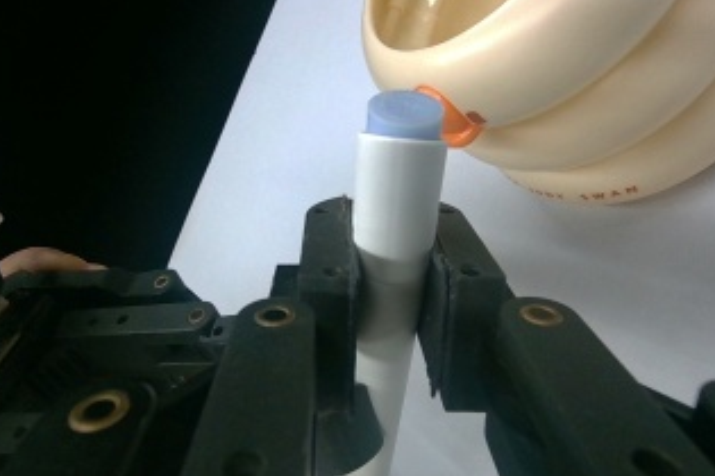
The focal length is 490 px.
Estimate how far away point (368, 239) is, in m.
0.088
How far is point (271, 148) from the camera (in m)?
0.417
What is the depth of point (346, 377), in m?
0.078
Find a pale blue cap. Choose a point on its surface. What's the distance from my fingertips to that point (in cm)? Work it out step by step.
Where the fingertips would meet: pixel (375, 248), depth ≈ 11.2 cm
Pale blue cap: pixel (402, 119), depth ≈ 7.9 cm
Ahead = object depth - fingertip depth = 7.9 - 11.2 = -3.3 cm
Right of the fingertips ≈ 0.2 cm
Down from the fingertips ≈ -2.3 cm
Total distance = √(ahead² + right² + down²) = √((-3.3)² + 0.2² + (-2.3)²) = 4.0 cm
